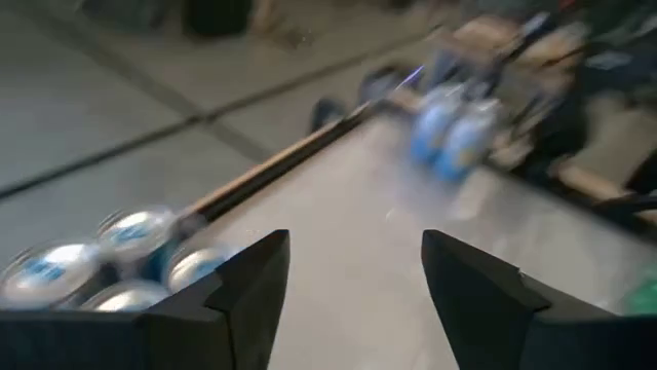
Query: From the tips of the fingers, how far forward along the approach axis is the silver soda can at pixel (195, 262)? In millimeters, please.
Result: 169 mm.
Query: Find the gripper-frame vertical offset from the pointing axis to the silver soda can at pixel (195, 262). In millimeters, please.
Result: Down by 114 mm.
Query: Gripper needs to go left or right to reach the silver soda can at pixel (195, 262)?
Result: Left.
